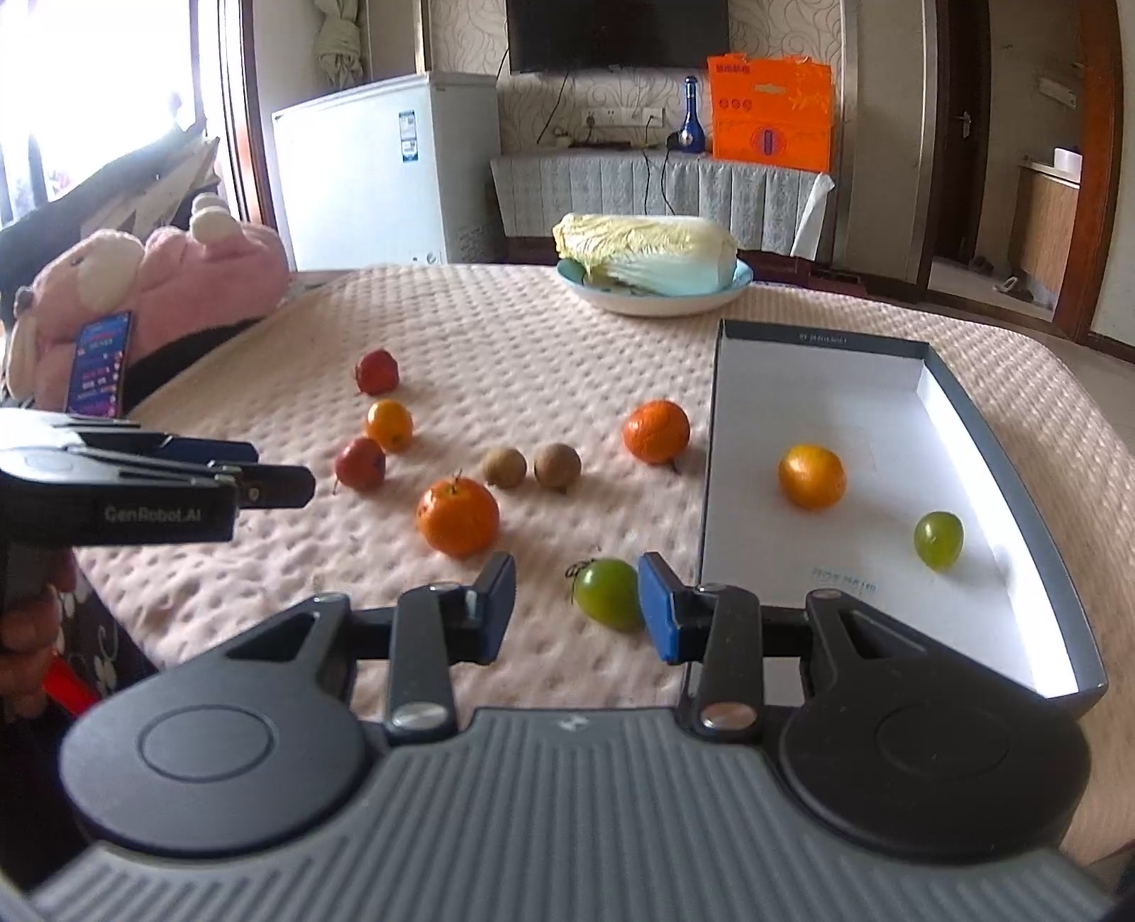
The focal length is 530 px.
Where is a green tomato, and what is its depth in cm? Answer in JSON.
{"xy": [608, 594], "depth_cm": 20.6}
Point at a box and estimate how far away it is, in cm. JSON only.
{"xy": [992, 453], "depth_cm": 23.9}
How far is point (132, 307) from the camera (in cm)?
41.3
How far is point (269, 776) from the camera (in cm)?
4.0
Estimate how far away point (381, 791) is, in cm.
4.2
